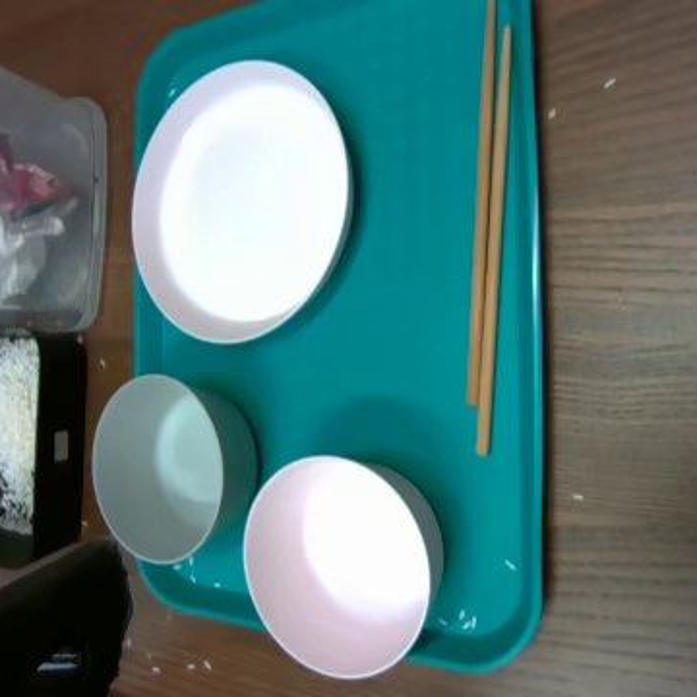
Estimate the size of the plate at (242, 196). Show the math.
Physical size ≈ 18.4 cm
Edges: (241, 62), (241, 341)
Apparent size = 341 - 62 = 279 px
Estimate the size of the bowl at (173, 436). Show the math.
Physical size ≈ 11.8 cm
Edges: (175, 380), (175, 560)
Apparent size = 560 - 380 = 180 px
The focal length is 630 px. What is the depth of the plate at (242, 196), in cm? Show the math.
Distance from the camera = focal length × physical size / apparent size = 630 × 18.4 / 279 = 41.5 cm
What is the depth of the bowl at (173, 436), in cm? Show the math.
Distance from the camera = focal length × physical size / apparent size = 630 × 11.8 / 180 = 41.3 cm
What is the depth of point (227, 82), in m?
0.419
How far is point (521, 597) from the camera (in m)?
0.340
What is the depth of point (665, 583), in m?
0.313
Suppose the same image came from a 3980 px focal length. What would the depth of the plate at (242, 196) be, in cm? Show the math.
Distance from the camera = focal length × physical size / apparent size = 3980 × 18.4 / 279 = 262.5 cm
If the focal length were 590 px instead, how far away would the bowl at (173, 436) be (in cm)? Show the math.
Distance from the camera = focal length × physical size / apparent size = 590 × 11.8 / 180 = 38.7 cm
